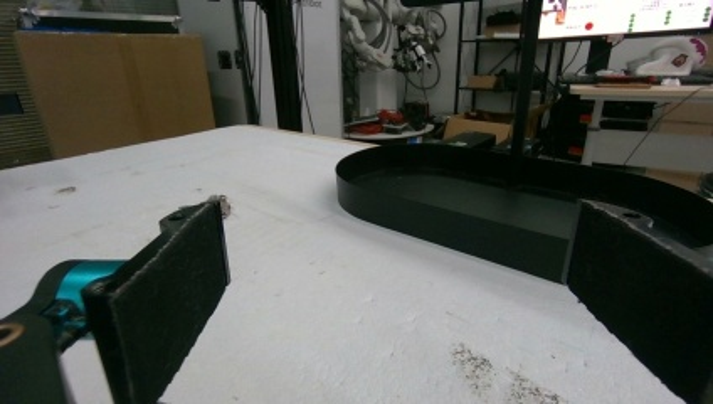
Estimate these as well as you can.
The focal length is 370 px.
Input: Measure the straight-line distance from point <658, 128> to point <157, 320>.
(A) 199.7 centimetres (B) 360.6 centimetres
Output: (A)
Input: Hey, which is nearer the camera, point <549, 344> or point <249, 150>?
(A) point <249, 150> (B) point <549, 344>
Output: (B)
Input: When you look at this photo, can you tell me which of the two, point <527, 347> or point <658, 128>, is positioned farther away from the camera that took it?
(A) point <527, 347> (B) point <658, 128>
Output: (B)
Input: Of the two, point <547, 339> and point <157, 320>, which is closest to the camera?
(A) point <157, 320> (B) point <547, 339>
Output: (A)
Input: Can you tell if point <333, 285> is more than 30 centimetres away from the camera?
(A) Yes (B) No
Output: (B)
Input: What's the spatial distance between point <549, 344> and point <527, 347>?
Output: 1.1 centimetres
